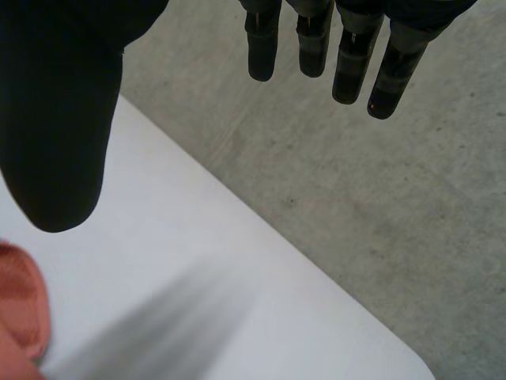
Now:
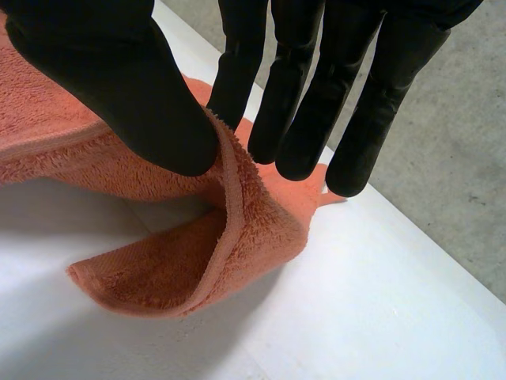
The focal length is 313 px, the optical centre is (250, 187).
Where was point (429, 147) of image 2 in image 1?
[335, 208]
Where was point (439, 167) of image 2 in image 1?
[345, 226]
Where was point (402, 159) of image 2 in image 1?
[313, 219]
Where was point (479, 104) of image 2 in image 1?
[371, 172]
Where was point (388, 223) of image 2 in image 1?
[298, 287]
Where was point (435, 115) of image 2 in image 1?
[337, 181]
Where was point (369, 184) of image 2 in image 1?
[286, 242]
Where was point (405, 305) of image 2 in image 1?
out of view
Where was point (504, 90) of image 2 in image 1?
[388, 162]
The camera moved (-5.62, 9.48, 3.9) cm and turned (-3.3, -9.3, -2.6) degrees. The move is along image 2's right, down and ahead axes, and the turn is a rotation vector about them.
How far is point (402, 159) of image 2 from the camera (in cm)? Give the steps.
Same point in image 1: (313, 219)
Lens distortion: small
Without the rotation = (313, 219) rotated by (3.3, 9.3, 2.6) degrees = (367, 206)
Parallax in y = 206 - 159 = 47 px
Pixels from centre = 206 - 187 = 19 px
Depth = (focal length × move down - pixels from centre × move ahead) / parallax = (313 × 9.48 - 19 × 3.9) / 47 = (2967.24 - 74.1) / 47 = 2893.14 / 47 = 61.6 cm
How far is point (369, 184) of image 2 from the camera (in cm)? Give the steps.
Same point in image 1: (286, 242)
Lens distortion: small
Without the rotation = (286, 242) rotated by (3.3, 9.3, 2.6) degrees = (336, 228)
Parallax in y = 228 - 184 = 44 px
Pixels from centre = 228 - 187 = 41 px
Depth = (focal length × move down - pixels from centre × move ahead) / parallax = (313 × 9.48 - 41 × 3.9) / 44 = (2967.24 - 159.9) / 44 = 2807.34 / 44 = 63.8 cm
